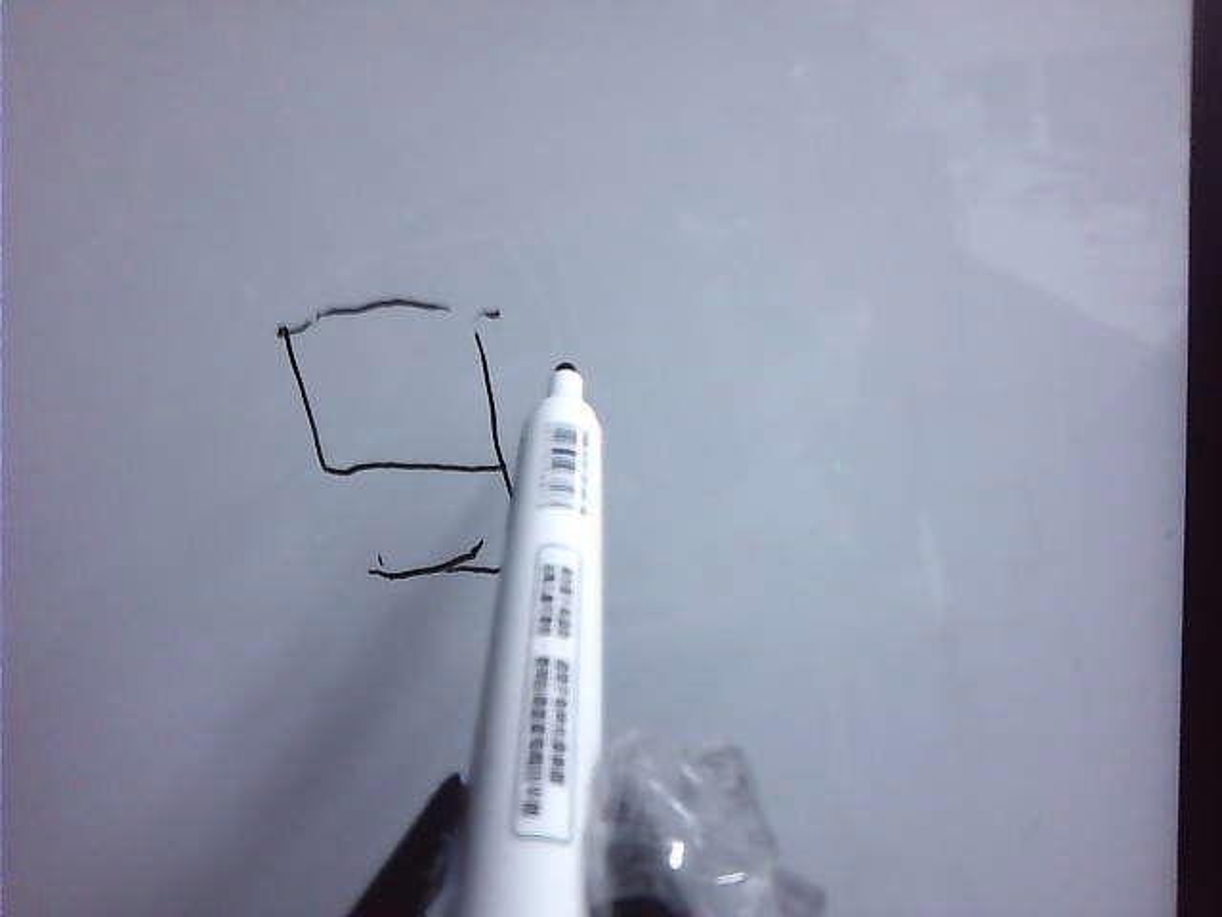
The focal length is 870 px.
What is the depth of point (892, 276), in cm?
27.0
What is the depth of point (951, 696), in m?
0.33
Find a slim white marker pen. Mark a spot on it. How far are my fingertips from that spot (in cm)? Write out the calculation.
Where the fingertips would meet: at (540, 794), depth ~ 9.6 cm
Slim white marker pen: at (541, 707), depth ~ 9.7 cm
Forward = object depth - fingertip depth = 9.7 - 9.6 = 0.1 cm
Right of the fingertips ~ 0.0 cm
Down from the fingertips ~ -0.9 cm
Straight-line distance = sqrt(forward**2 + right**2 + down**2) = sqrt(0.1**2 + 0.0**2 + (-0.9)**2) = 0.9 cm
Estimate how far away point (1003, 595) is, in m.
0.31
